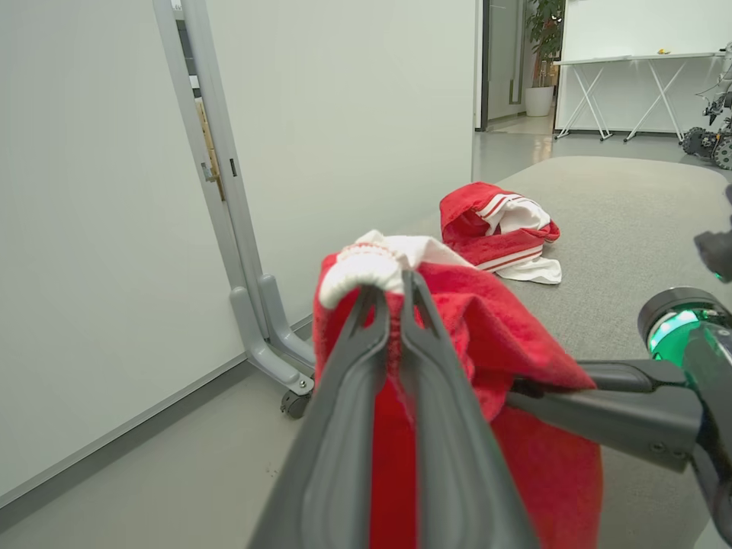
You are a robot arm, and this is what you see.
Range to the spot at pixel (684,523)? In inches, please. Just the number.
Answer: 13.0
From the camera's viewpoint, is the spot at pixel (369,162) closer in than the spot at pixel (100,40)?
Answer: no
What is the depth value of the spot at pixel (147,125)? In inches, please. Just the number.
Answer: 24.1
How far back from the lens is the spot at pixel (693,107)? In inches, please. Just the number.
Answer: 105.8
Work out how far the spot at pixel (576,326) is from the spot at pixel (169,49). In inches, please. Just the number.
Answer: 28.8
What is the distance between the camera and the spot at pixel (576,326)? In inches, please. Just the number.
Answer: 15.8
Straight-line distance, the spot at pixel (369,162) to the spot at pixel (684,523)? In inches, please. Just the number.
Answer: 35.6
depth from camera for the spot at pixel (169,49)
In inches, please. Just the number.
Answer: 23.9
